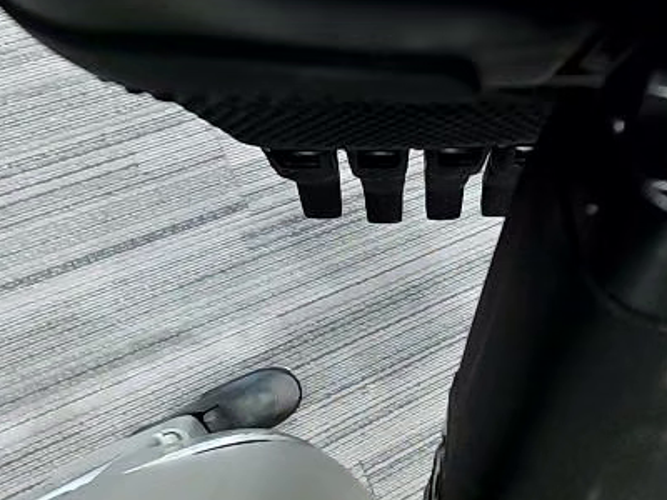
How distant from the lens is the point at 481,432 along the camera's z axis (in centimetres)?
6.1

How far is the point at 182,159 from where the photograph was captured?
618 mm

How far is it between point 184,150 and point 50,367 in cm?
27.1

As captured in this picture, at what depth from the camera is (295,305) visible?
0.61 metres

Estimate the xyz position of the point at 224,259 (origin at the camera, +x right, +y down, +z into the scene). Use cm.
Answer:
(-12.1, 1.2, 60.7)

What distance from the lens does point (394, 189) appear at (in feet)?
0.59

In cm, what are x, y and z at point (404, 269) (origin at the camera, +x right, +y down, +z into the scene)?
(9.0, 2.4, 62.4)

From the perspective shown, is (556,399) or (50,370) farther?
(50,370)

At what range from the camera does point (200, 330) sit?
59.3cm

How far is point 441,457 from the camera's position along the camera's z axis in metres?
0.07

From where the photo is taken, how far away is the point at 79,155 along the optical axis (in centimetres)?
60.8

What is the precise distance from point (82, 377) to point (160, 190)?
217 millimetres

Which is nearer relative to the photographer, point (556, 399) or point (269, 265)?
point (556, 399)

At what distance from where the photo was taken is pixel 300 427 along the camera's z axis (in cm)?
58.8

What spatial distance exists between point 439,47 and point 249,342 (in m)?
0.57

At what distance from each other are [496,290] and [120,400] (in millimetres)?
593

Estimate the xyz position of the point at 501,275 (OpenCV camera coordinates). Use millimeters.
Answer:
(20, 3, 59)

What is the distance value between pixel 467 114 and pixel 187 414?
554 mm

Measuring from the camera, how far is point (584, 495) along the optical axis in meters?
0.05

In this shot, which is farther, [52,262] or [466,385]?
[52,262]

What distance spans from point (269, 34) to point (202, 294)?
56.7cm
